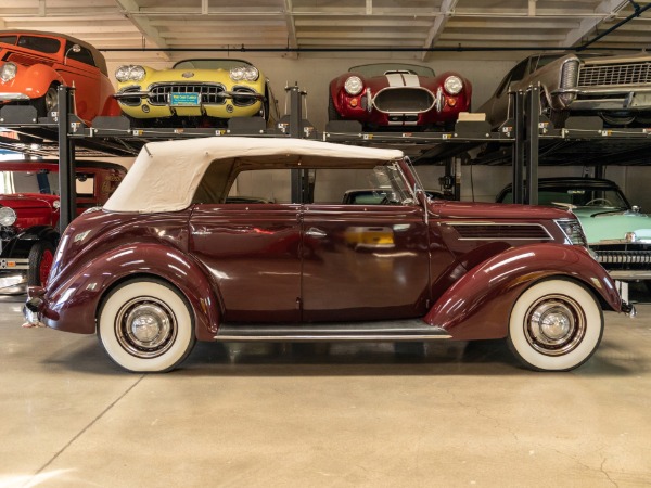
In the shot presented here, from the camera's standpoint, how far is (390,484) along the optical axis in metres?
1.93

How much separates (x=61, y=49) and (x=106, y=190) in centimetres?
184

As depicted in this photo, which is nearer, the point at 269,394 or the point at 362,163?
the point at 269,394

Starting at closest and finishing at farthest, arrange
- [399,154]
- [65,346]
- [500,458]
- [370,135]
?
[500,458] → [399,154] → [65,346] → [370,135]

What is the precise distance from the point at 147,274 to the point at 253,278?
0.68m

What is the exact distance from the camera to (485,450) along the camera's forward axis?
2207 millimetres

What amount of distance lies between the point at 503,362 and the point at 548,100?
3439 millimetres

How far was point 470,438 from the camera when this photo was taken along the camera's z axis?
233 centimetres

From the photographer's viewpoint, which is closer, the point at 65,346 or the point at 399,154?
the point at 399,154

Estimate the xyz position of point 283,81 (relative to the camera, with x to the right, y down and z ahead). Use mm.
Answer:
(-818, -3175, 9750)

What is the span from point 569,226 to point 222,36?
7663 millimetres

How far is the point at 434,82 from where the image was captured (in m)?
5.62

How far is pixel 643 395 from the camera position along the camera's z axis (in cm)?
290

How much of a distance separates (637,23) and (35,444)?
10.2 meters

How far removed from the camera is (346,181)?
974cm

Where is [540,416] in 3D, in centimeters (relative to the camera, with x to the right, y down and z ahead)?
(111, 89, 257)

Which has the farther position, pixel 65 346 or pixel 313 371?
pixel 65 346

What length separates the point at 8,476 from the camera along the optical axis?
2.01 metres

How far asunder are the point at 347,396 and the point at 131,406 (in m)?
1.21

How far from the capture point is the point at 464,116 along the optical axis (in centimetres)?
548

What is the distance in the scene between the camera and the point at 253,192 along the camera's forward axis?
9.66 metres

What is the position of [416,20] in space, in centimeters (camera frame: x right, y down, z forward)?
(154, -381, 847)

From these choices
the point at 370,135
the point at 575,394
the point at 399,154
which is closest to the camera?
the point at 575,394
